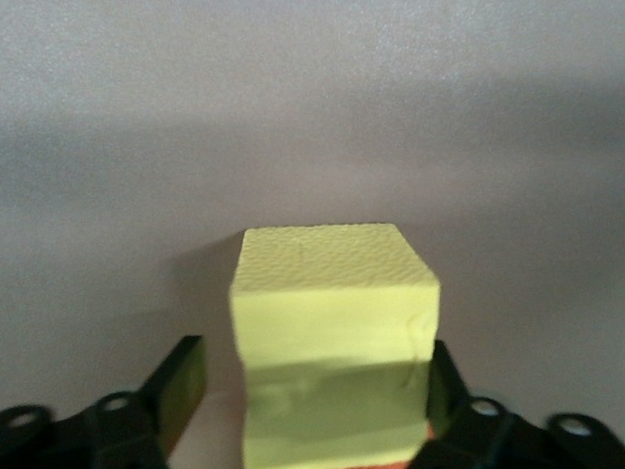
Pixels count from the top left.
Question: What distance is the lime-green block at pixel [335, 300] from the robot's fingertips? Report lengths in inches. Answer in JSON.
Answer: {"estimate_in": 2.3}

